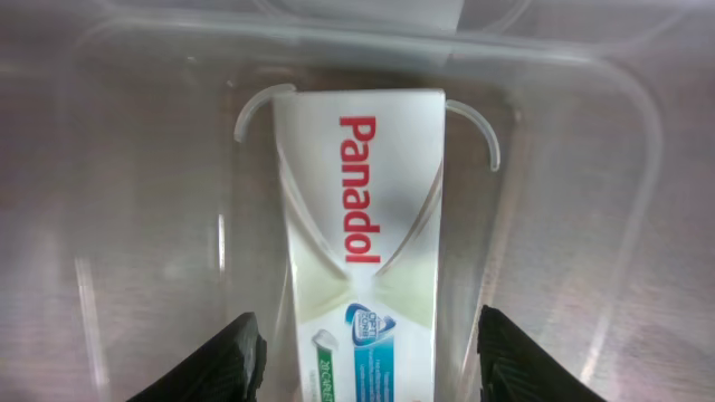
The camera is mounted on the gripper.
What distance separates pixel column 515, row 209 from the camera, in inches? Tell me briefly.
About 5.6 inches from the camera.
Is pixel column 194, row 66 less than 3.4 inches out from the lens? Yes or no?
no
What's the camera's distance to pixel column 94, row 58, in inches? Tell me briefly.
Roughly 5.7 inches from the viewpoint.
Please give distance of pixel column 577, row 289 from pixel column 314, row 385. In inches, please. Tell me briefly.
Roughly 4.4 inches.
